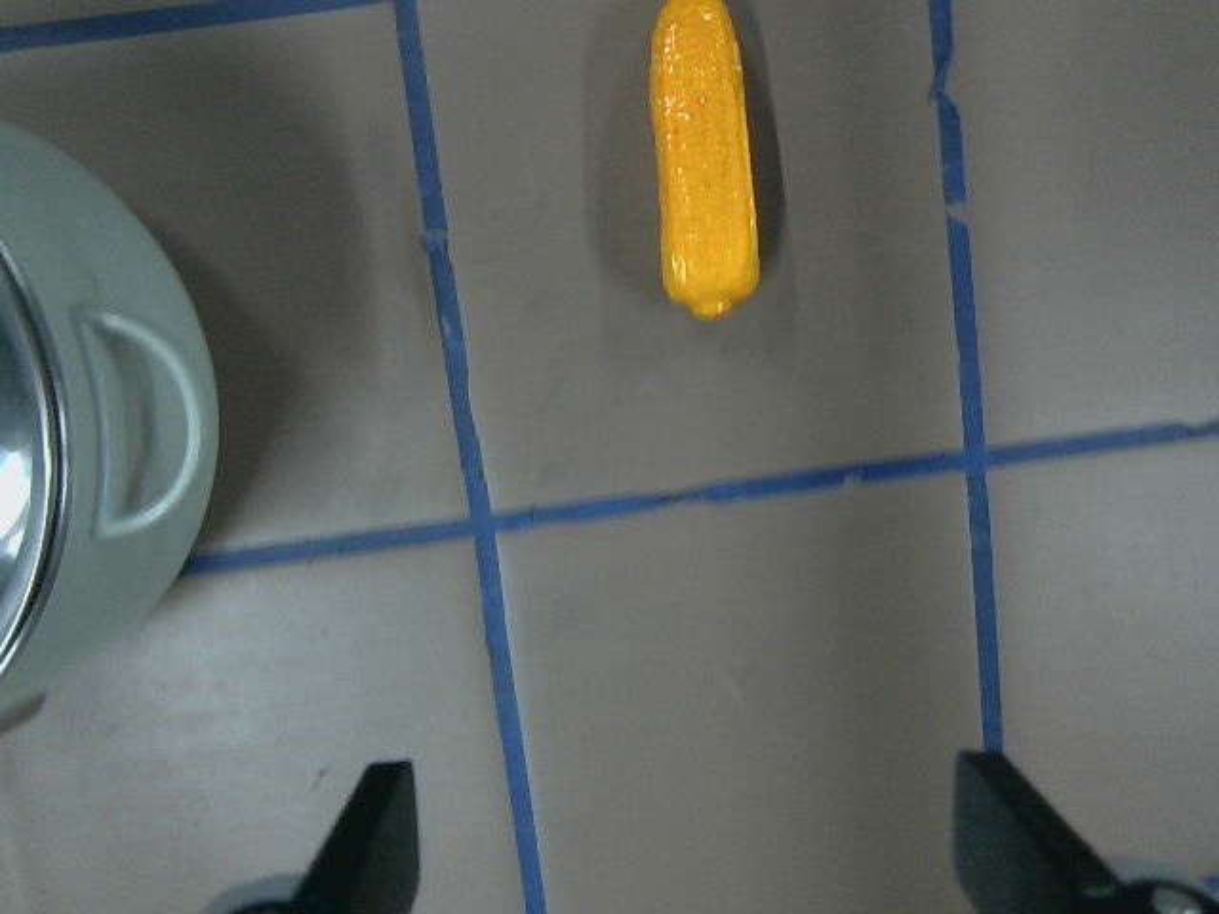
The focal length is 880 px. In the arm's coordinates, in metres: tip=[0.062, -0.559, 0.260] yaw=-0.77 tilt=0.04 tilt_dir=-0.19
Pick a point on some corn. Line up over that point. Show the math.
Corn: pixel (709, 219)
Spot straight below the gripper: (623, 541)
Error right in the image ≈ 0.036 m
Error up in the image ≈ 0.141 m
Image right, in the arm's axes = (cos(yaw), sin(yaw)) = (cos(-0.77), sin(-0.77)) = (0.718, -0.696)
Image up, in the arm's axes = (-sin(yaw), cos(yaw)) = (0.696, 0.718)
Move = error right * image right + error up * image up = 0.036 * (0.718, -0.696) + 0.141 * (0.696, 0.718) = (0.124, 0.076) m
Goal = tip + move = (0.062, -0.559) + (0.124, 0.076) = (0.186, -0.483) m
Length of the move = sqrt(0.124^2 + 0.076^2) = 0.145 m
Lined up to begin with (within 0.02 m)? 0.145 >= 0.02, so no
